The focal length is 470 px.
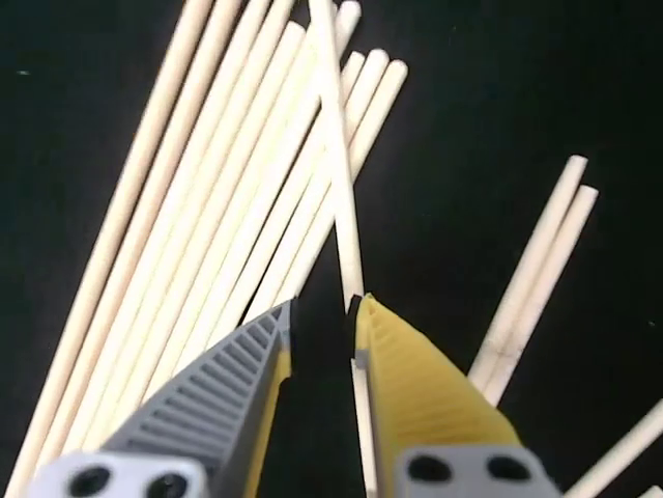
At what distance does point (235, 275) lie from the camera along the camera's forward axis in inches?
5.49

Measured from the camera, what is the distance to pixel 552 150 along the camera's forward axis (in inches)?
5.30

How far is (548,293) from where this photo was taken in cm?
14.1

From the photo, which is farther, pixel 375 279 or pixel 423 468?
pixel 375 279

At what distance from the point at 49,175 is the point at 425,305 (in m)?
0.115

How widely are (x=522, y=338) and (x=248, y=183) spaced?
94 mm

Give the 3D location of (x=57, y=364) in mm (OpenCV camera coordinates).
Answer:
(-79, 37, 142)

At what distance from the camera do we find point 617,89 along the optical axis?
0.432 feet

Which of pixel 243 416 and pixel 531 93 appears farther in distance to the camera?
pixel 531 93

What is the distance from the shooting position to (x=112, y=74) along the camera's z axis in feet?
0.427

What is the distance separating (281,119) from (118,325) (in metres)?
0.078

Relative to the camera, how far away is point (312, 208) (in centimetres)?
13.6

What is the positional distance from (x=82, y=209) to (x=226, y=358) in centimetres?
6.7

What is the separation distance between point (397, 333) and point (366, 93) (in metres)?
0.066

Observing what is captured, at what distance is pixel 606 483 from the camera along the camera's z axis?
148 mm

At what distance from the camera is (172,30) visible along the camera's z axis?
129 millimetres

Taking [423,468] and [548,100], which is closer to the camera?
[423,468]

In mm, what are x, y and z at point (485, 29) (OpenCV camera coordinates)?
(45, -58, 129)

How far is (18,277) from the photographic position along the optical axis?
0.139m

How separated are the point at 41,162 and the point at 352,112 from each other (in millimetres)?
89

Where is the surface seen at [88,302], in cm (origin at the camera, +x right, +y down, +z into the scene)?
(-6.8, 1.8, 14.0)
